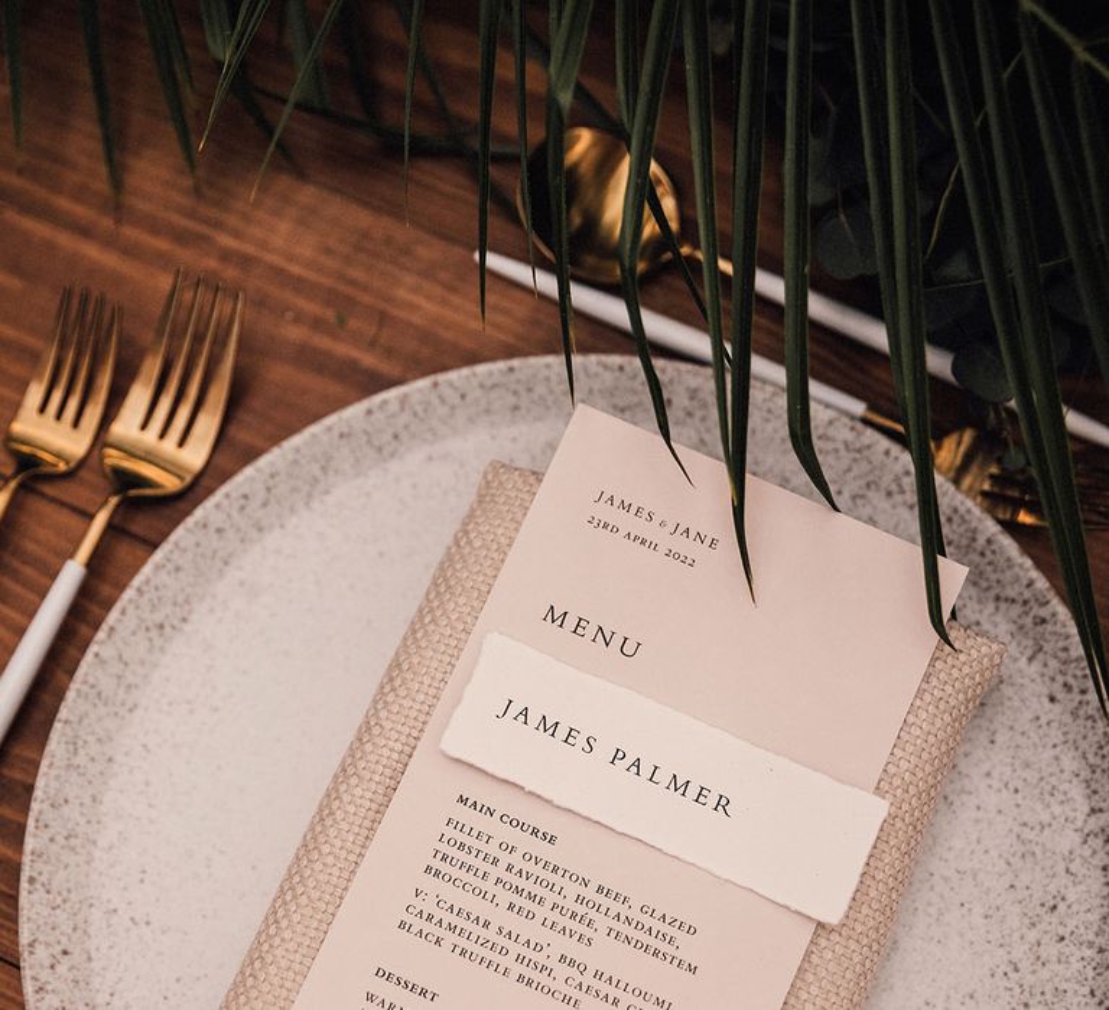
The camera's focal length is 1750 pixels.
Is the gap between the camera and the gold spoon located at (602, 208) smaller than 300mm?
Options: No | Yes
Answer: No
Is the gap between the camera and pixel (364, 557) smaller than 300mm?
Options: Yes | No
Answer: No
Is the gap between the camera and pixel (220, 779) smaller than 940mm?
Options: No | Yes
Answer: Yes
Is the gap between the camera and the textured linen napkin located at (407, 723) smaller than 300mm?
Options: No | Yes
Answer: No
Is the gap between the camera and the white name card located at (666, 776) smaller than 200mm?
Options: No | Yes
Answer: No
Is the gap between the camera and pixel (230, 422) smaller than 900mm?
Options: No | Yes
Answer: Yes
